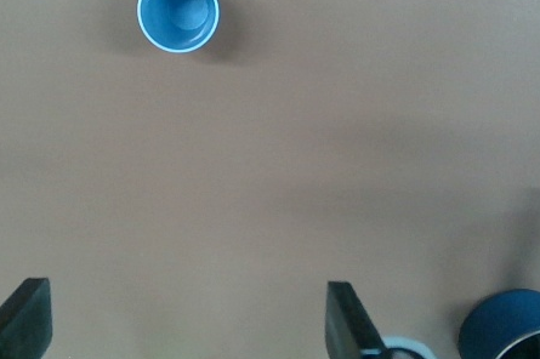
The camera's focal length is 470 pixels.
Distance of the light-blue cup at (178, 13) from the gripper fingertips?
It measures 435 millimeters.
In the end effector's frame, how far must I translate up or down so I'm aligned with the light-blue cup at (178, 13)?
Shift 141 millimeters up.
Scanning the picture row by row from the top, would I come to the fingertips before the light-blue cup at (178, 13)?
No.
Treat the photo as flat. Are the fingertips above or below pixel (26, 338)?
The fingertips appear above pixel (26, 338) in the photo.
